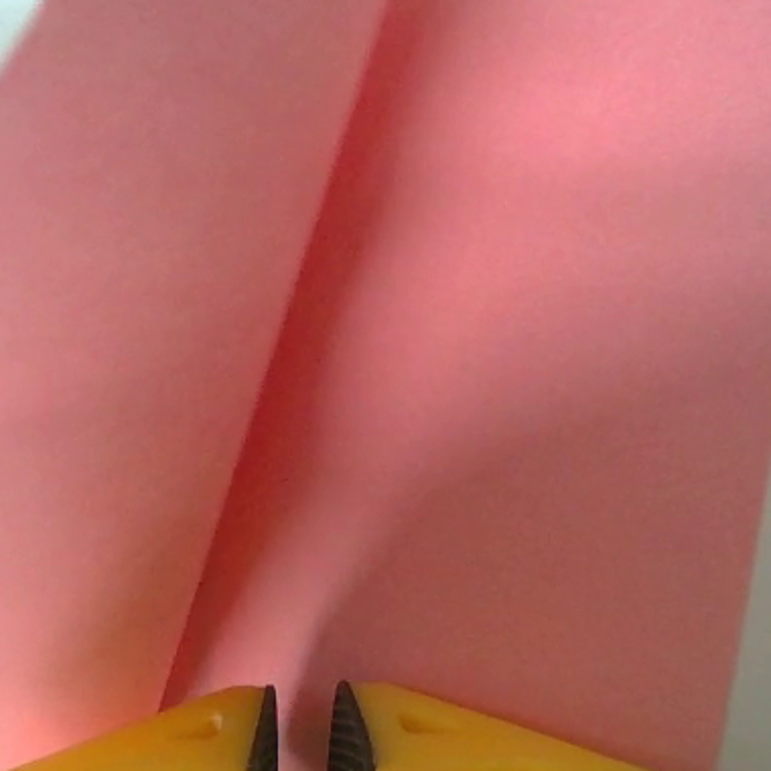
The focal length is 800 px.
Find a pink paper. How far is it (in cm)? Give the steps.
Location: (496, 496)
Edge pixels: (275, 364), (770, 455)
Apparent size = sqrt((770 - 275)^2 + (455 - 364)^2) = 503 px
Real size: about 5.1 cm
Depth = focal length * real size / apparent size = 800 * 5.1 / 503 = 8.1 cm
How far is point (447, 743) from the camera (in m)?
0.073
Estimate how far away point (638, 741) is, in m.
0.074
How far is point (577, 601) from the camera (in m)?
0.077
